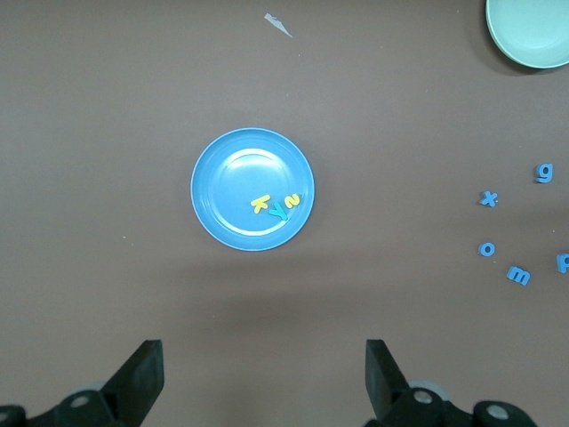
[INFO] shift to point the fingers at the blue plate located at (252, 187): left by 49 mm; up by 76 mm
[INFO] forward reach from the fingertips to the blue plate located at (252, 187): 415 mm
